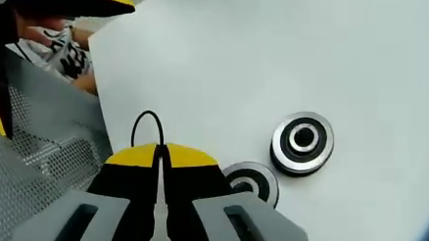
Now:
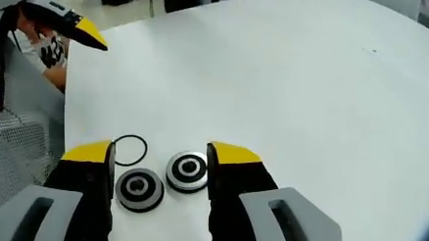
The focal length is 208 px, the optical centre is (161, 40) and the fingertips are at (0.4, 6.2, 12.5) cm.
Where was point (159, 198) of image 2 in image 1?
[276, 195]
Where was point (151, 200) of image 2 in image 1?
[272, 199]
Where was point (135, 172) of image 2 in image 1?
[230, 172]
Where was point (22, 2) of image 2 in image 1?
out of view
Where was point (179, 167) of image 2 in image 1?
[291, 139]
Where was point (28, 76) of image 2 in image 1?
[51, 90]
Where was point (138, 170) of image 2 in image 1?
[234, 168]
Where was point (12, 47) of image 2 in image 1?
[18, 60]
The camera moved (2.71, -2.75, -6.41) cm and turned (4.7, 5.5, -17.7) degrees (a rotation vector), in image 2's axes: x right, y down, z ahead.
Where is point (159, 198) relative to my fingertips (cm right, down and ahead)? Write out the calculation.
In image 1: (276, 195)
Lens distortion: too large to triangulate
Depth by eye ≈ 14.0 cm
Right of the camera ≈ -0.2 cm
Down from the camera ≈ 13.6 cm
Offset = (right, down, depth) − fingertips = (-0.2, 13.6, 14.0) − (0.4, 6.2, 12.5) = (-0.6, 7.4, 1.5) cm
Is that point where the fingertips would close? no
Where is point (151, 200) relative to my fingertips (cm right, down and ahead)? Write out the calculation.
In image 1: (272, 199)
Lens distortion: too large to triangulate
Depth by eye ≈ 13.7 cm
Right of the camera ≈ -0.8 cm
Down from the camera ≈ 13.6 cm
Offset = (right, down, depth) − fingertips = (-0.8, 13.6, 13.7) − (0.4, 6.2, 12.5) = (-1.2, 7.4, 1.2) cm
Is that point where the fingertips would close? no
